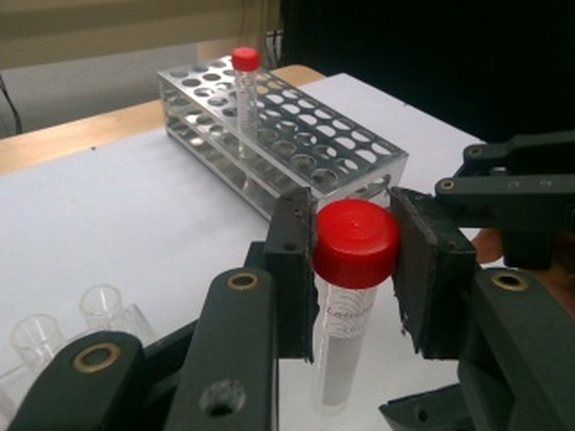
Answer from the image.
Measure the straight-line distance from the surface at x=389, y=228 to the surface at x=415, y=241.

0.012 m

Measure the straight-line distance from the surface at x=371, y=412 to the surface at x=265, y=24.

1.744 m

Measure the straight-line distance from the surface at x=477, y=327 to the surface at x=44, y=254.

0.321 m

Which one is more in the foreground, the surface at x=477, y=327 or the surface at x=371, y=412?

the surface at x=477, y=327

